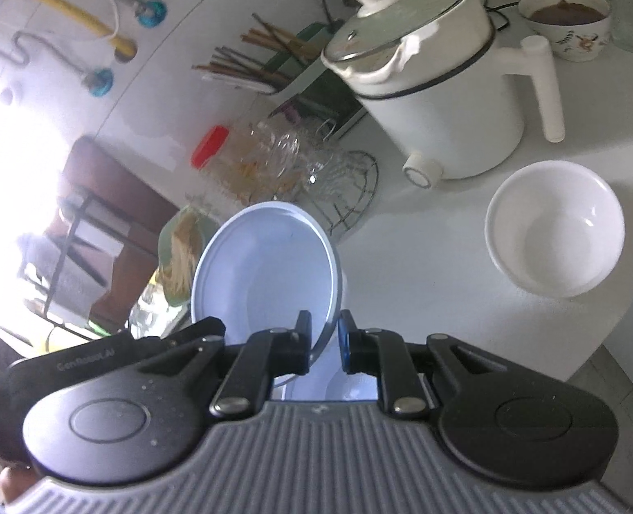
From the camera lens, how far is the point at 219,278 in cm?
19.6

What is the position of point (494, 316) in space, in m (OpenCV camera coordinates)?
(0.150, 0.052, 0.223)

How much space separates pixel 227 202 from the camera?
18.90 inches

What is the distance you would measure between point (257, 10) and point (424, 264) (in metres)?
0.509

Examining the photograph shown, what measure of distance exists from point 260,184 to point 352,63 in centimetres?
26.1

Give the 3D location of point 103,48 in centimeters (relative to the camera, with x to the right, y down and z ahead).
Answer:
(-38.8, -36.8, 34.2)

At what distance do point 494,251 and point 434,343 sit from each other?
15.9 centimetres

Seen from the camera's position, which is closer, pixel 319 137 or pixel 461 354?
pixel 461 354

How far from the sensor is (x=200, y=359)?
0.254 feet

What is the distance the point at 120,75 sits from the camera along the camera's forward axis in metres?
0.395

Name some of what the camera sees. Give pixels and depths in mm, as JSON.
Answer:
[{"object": "plate", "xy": [268, 267], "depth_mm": 194}]

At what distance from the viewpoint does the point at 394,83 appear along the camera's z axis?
0.215m

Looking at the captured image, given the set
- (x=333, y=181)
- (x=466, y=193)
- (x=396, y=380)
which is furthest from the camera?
(x=333, y=181)

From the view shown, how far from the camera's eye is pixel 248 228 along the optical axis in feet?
0.628

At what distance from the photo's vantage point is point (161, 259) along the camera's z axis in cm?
46.4

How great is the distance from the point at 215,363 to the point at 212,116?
541 millimetres

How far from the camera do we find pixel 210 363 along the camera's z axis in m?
0.077
